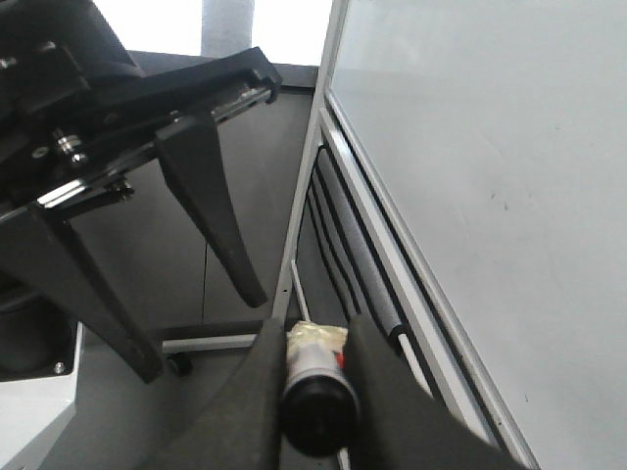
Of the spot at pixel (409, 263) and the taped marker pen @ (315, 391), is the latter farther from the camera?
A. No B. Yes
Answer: A
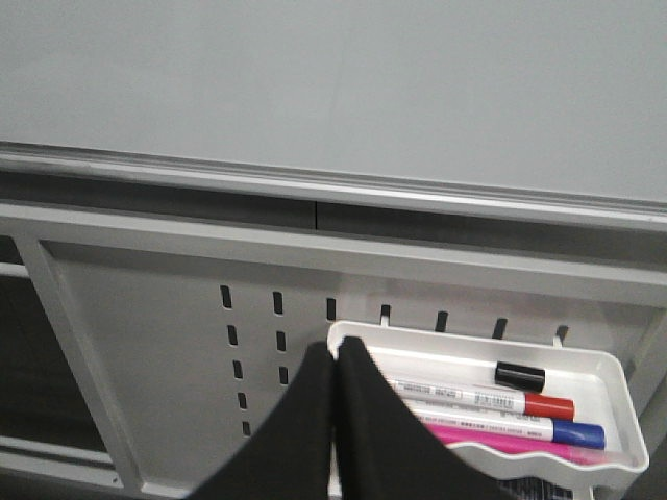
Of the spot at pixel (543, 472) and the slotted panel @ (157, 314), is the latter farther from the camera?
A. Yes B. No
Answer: A
